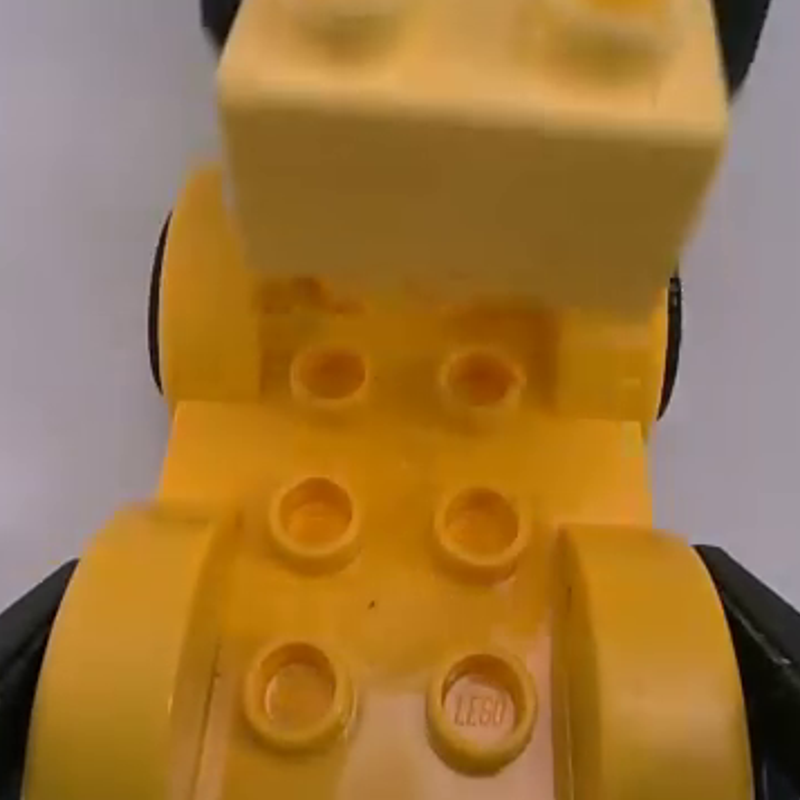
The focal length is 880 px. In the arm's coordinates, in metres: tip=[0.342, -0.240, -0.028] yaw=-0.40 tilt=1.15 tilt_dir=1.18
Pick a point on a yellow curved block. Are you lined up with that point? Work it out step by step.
Yellow curved block: at (650, 731)
Going straight down, the gripper lands at: (388, 603)
Gap right in the image: about 0.020 m
Gap up in the image: about -0.019 m
Image right, in the arm's axes = (cos(yaw), sin(yaw)) = (cos(-0.40), sin(-0.40)) = (0.921, -0.389)
Image up, in the arm's axes = (-sin(yaw), cos(yaw)) = (0.389, 0.921)
Move = gap right * image right + gap up * image up = 0.020 * (0.921, -0.389) + (-0.019) * (0.389, 0.921) = (0.011, -0.025) m
Goal = tip + move = (0.342, -0.240) + (0.011, -0.025) = (0.353, -0.265) m
Length of the move = sqrt(0.011^2 + (-0.025)^2) = 0.027 m
Lined up (within 0.02 m)? 0.027 >= 0.02, so no
